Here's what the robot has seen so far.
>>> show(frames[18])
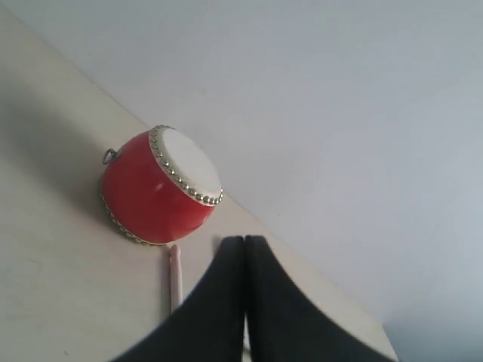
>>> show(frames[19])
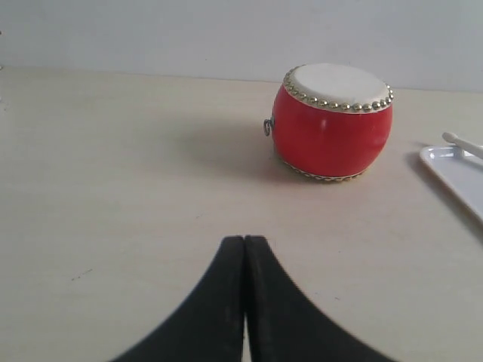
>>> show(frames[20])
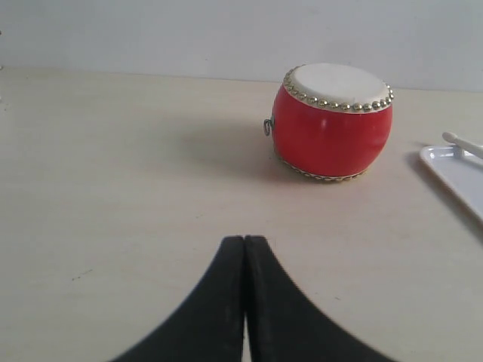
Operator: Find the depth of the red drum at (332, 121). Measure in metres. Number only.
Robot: 0.383
